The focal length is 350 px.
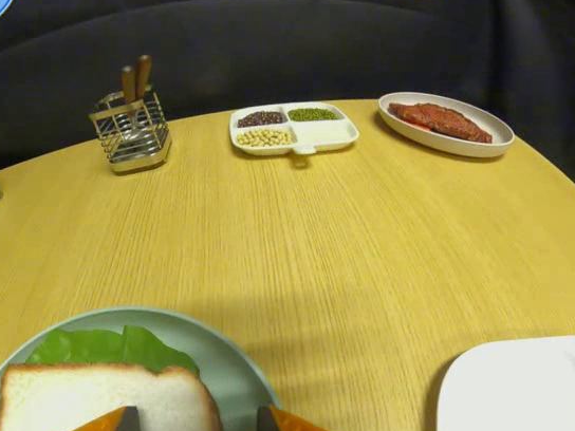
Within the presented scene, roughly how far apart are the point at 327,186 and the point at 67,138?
1.673 feet

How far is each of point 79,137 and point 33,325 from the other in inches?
19.08

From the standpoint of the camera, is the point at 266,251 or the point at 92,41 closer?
the point at 266,251

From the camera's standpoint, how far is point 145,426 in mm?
119

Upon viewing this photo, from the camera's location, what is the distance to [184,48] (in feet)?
1.68

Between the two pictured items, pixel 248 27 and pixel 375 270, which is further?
pixel 248 27

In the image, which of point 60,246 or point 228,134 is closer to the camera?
point 60,246

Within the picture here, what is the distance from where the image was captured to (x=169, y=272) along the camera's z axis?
0.26m

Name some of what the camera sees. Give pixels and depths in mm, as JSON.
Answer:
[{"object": "plate", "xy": [246, 382], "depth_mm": 162}, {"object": "greens", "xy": [111, 345], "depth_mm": 164}]

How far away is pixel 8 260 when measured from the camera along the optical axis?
280 millimetres

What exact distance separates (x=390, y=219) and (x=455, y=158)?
177 mm

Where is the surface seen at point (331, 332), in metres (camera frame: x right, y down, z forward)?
(0.031, 0.084, 0.211)

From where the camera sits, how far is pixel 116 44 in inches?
18.65

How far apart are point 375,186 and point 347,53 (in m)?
0.38

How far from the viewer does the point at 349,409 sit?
16.6 centimetres

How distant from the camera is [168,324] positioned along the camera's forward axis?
7.13 inches

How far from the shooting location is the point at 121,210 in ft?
1.11

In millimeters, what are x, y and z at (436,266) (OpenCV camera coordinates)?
(119, 40, 256)
